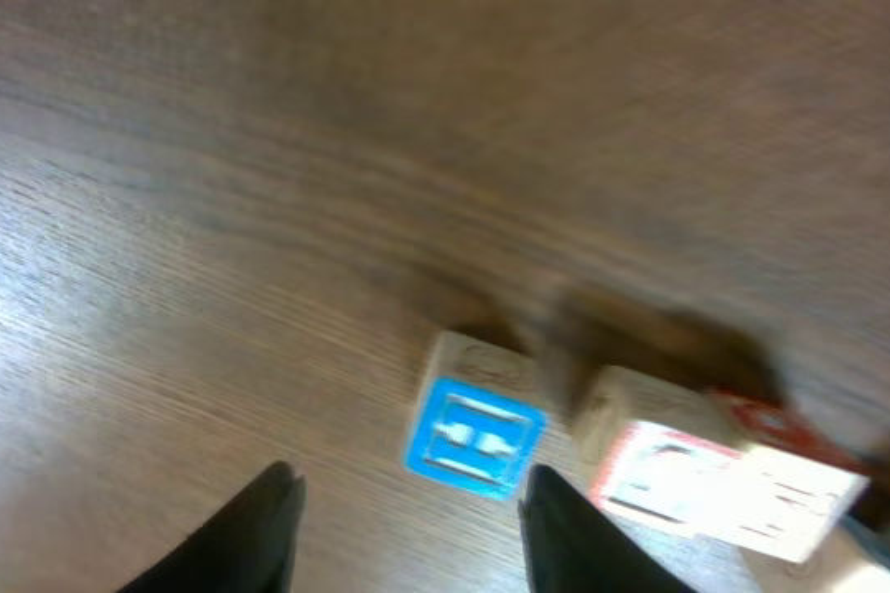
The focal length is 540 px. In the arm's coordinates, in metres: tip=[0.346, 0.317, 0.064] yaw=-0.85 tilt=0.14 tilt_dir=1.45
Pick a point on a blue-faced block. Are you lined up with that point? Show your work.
Blue-faced block: at (477, 434)
Spot straight below the gripper: (425, 380)
Offset right in the image ≈ 0.014 m
Offset up in the image ≈ -0.012 m
Image right, in the arm's axes = (cos(yaw), sin(yaw)) = (cos(-0.85), sin(-0.85)) = (0.660, -0.751)
Image up, in the arm's axes = (-sin(yaw), cos(yaw)) = (0.751, 0.660)
Move = offset right × image right + offset up × image up = 0.014 × (0.660, -0.751) + (-0.012) × (0.751, 0.660) = (0.000, -0.018) m
Goal = tip + move = (0.346, 0.317) + (0.000, -0.018) = (0.346, 0.299) m
Distance to move = √(0.000² + (-0.018)²) = 0.018 m
Lined up (within 0.02 m)? 0.018 < 0.02, so yes
